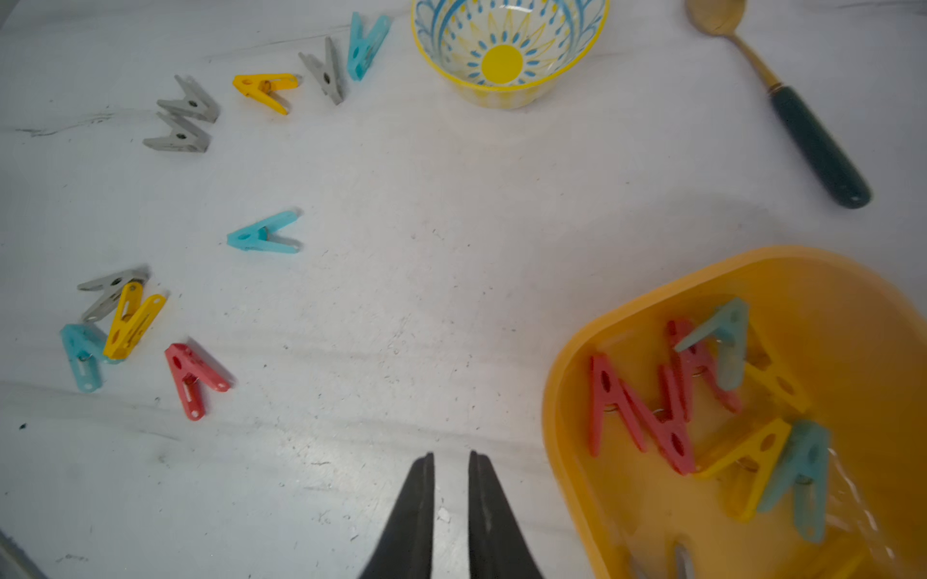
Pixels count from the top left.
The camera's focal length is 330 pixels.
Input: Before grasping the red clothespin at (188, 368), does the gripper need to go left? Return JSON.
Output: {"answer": true}
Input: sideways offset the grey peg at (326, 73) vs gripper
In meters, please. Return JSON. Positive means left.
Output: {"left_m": 0.114}
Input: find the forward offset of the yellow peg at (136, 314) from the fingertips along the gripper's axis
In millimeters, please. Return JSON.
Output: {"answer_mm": 161}
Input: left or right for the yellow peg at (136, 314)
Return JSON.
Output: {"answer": "left"}
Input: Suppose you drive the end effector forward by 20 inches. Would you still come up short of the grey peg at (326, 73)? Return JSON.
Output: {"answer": false}
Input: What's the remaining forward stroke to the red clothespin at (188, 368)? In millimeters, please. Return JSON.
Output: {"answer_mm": 129}
